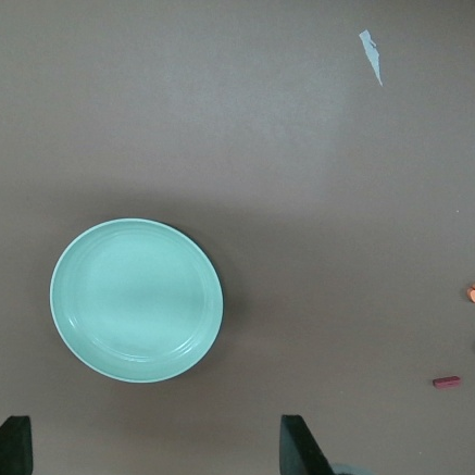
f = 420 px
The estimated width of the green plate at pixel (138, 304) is 19.5 cm.
